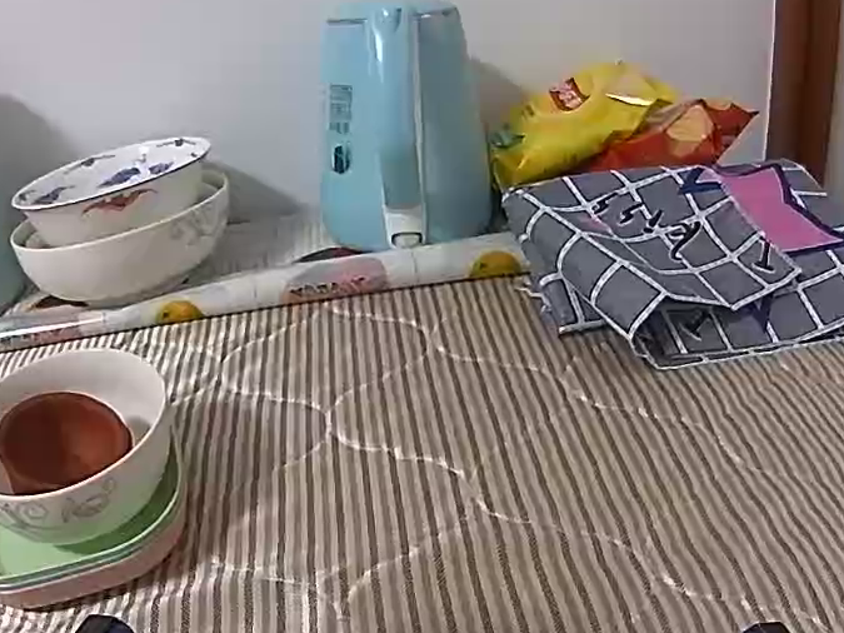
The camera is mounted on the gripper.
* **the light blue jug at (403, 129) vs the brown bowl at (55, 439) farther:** light blue jug
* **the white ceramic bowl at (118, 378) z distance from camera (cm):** 41.1
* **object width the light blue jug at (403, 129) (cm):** 12.6
